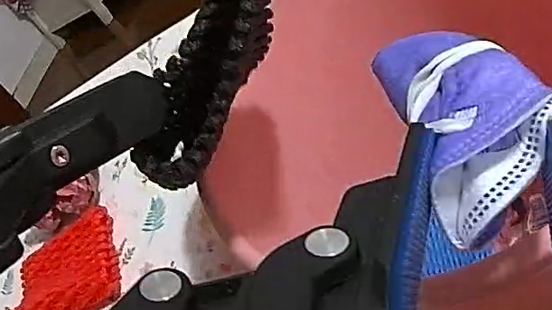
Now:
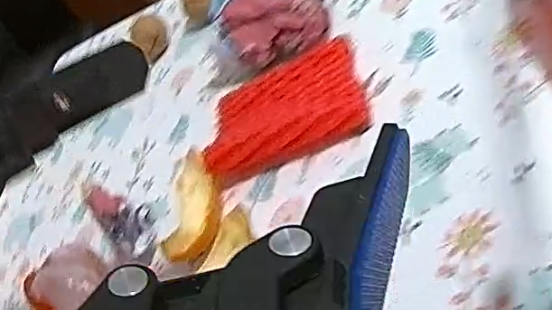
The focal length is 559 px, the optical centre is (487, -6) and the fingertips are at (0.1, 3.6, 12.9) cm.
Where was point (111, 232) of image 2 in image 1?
out of view
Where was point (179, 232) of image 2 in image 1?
out of view
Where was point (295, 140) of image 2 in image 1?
[68, 308]
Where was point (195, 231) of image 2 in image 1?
out of view
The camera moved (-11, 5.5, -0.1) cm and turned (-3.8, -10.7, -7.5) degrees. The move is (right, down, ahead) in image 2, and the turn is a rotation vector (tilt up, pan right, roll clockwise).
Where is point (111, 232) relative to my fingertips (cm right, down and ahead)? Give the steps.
Same point in image 1: out of view, so can't triangulate
Depth ≈ 23.5 cm
Right of the camera ≈ -20.7 cm
Down from the camera ≈ 13.1 cm
From the fingertips = (right, down, depth) − fingertips = (-20.7, 13.1, 23.5) − (0.1, 3.6, 12.9) = (-20.8, 9.5, 10.6) cm
Would the fingertips close on that exact spot? no
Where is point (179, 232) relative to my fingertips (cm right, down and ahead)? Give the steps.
Same point in image 1: out of view, so can't triangulate
Depth ≈ 22.1 cm
Right of the camera ≈ -14.8 cm
Down from the camera ≈ 11.5 cm
From the fingertips = (right, down, depth) − fingertips = (-14.8, 11.5, 22.1) − (0.1, 3.6, 12.9) = (-14.9, 7.9, 9.2) cm
Would the fingertips close on that exact spot? no
